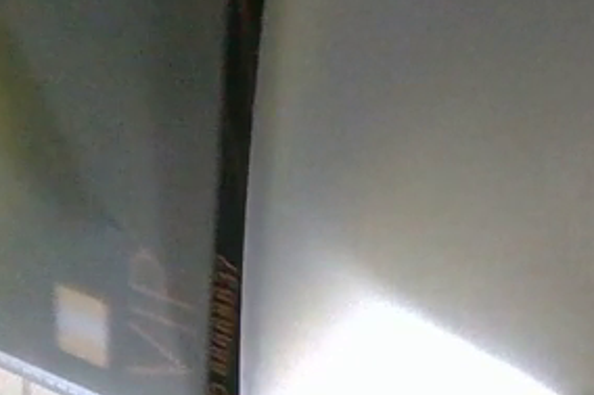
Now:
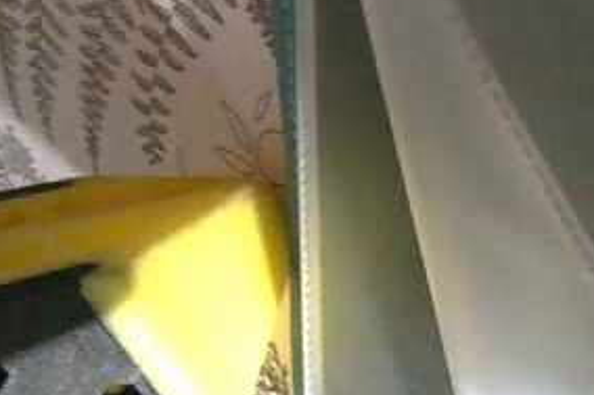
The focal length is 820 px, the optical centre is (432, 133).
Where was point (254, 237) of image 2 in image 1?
out of view
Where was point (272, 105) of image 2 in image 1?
out of view
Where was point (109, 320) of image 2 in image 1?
out of view
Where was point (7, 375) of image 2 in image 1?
out of view
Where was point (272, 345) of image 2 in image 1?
out of view
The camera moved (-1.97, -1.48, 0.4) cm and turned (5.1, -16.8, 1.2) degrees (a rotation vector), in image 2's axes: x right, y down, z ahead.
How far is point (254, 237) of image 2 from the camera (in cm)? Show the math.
Same point in image 1: out of view, so can't triangulate
Estimated depth ~ 13.0 cm
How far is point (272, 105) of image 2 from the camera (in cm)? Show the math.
Same point in image 1: out of view, so can't triangulate
Estimated depth ~ 13.7 cm
